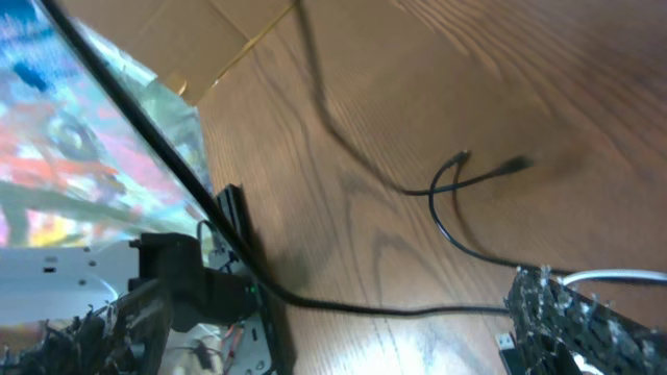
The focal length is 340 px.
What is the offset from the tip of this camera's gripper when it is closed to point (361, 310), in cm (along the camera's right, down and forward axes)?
(3.3, 9.9, 26.7)

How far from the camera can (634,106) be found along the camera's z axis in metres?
0.295

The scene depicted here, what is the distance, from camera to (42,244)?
941mm

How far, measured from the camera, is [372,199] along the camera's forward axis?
0.412m

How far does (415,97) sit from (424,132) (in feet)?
0.194

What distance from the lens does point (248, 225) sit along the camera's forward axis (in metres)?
0.521

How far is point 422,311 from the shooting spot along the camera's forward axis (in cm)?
32.6

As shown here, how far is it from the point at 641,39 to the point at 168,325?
17.31 inches

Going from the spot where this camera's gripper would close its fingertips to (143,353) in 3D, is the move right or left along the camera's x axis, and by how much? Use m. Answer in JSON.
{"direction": "left", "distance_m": 0.047}

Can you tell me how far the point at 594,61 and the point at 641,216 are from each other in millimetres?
161

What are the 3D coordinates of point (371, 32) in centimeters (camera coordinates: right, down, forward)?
(6.6, -24.8, 54.5)

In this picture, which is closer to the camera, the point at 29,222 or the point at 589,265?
the point at 589,265

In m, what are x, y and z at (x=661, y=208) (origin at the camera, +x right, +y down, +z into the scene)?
(0.254, 0.018, 0.258)

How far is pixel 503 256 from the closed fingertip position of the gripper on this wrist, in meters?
0.265

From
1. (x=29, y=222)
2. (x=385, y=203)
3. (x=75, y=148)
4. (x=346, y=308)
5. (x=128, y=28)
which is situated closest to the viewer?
(x=346, y=308)

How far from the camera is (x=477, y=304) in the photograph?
302mm

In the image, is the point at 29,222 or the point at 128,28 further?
the point at 29,222

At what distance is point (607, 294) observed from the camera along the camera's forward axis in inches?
10.05

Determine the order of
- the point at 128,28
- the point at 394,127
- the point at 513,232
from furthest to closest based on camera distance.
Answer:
the point at 128,28 > the point at 394,127 > the point at 513,232

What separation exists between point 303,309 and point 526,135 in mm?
310

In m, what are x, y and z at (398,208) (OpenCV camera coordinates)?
(0.078, 0.026, 0.386)

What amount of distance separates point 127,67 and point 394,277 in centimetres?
70.1

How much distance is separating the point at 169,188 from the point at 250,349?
2.324 feet

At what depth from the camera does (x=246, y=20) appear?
0.726 metres

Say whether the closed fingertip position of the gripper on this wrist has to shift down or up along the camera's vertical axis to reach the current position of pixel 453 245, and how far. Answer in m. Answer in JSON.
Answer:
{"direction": "down", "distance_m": 0.024}

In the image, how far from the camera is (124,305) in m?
0.076

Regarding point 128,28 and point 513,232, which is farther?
point 128,28
